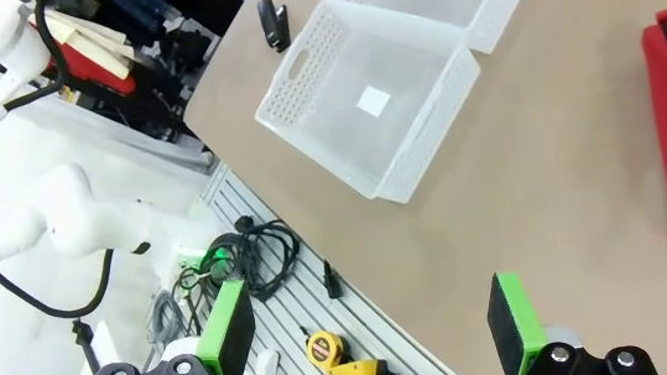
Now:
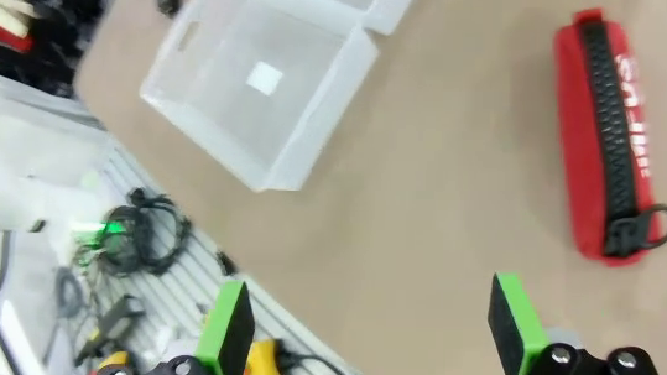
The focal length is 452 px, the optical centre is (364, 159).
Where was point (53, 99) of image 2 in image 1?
[157, 143]
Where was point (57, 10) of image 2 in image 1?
[158, 61]
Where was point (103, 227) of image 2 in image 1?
[209, 253]
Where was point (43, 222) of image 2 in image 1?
[148, 245]
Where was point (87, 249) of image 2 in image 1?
[191, 273]
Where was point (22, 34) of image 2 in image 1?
[126, 77]
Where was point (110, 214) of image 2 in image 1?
[217, 241]
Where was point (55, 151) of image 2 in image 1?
[158, 190]
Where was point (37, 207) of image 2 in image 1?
[143, 230]
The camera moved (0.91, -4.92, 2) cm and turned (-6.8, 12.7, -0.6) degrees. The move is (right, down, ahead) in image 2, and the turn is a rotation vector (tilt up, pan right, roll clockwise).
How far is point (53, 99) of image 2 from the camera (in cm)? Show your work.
Match in image 1: (157, 143)
Lens distortion: too large to triangulate
Estimated depth ≈ 197.7 cm
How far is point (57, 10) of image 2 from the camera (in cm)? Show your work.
Match in image 1: (158, 61)
Lens distortion: too large to triangulate
Estimated depth ≈ 243.0 cm
